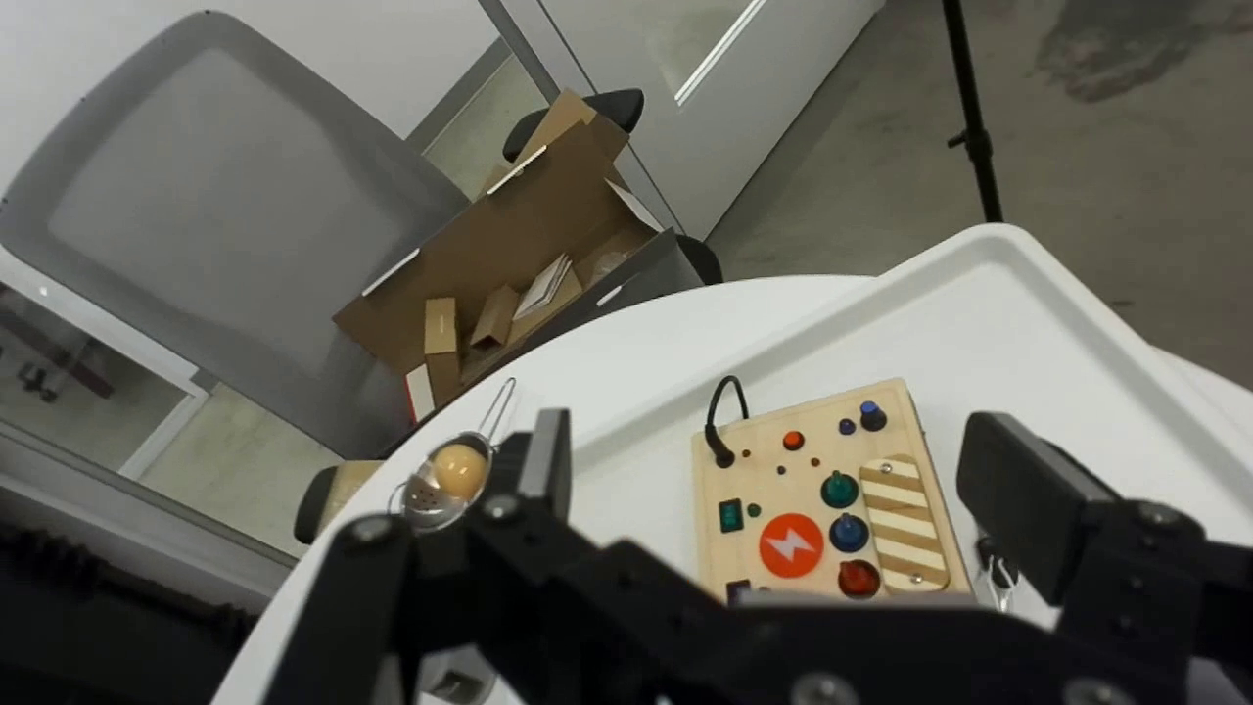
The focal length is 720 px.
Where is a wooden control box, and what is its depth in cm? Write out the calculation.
Position in the image: (808, 490)
Edges: (695, 548), (938, 483)
Apparent size = √((938 − 695)² + (548 − 483)²) = 252 px
True size ≈ 15.7 cm
Depth = focal length × true size / apparent size = 720 × 15.7 / 252 = 44.9 cm
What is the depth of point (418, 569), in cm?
10.2
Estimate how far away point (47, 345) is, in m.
2.547
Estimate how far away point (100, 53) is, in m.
2.045
